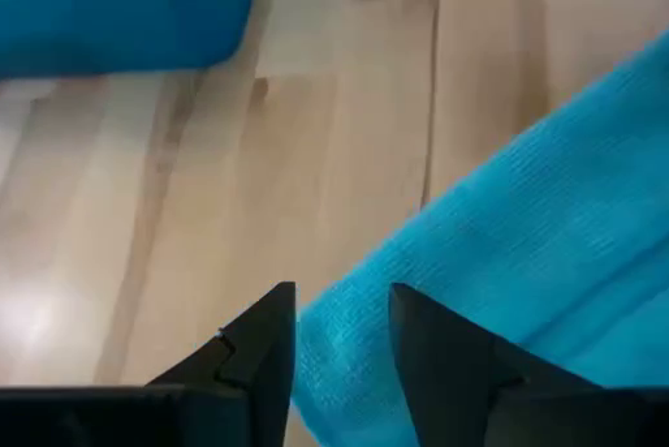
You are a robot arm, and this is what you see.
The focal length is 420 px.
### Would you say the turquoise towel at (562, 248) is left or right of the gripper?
Right!

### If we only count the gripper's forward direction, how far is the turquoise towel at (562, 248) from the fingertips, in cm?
Still 2.2 centimetres.

